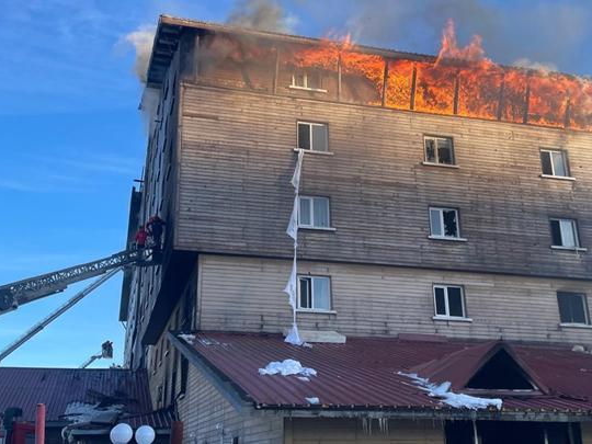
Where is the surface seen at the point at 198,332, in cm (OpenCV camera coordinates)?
(-287, 327, 1960)

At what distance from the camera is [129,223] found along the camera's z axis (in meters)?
47.3

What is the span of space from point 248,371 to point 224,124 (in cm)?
1083

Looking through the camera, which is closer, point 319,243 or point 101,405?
point 319,243

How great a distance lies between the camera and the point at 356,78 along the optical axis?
25010mm

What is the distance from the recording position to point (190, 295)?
72.2ft

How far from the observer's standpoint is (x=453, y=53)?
82.3ft

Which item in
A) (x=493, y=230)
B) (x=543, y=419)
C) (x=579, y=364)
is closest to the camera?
(x=543, y=419)

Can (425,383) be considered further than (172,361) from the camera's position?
No

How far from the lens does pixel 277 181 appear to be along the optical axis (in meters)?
22.5

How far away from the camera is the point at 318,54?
24.4 m

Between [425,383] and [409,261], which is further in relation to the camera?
[409,261]

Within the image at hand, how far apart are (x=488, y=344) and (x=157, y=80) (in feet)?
72.1

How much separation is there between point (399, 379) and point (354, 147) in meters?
10.9

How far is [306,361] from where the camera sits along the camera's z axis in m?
16.4

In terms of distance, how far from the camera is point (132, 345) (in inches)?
1773

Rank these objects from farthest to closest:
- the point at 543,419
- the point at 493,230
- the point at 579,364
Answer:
1. the point at 493,230
2. the point at 579,364
3. the point at 543,419

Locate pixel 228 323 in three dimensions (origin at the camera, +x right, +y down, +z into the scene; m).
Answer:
(-2.07, 3.13, 20.39)

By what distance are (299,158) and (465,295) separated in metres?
7.39

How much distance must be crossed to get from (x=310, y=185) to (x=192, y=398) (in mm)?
8211

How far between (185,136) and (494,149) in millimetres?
11659

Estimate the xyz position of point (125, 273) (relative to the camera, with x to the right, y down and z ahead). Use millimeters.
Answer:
(-13521, 4084, 52502)

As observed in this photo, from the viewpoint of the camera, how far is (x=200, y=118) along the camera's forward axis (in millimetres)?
22589
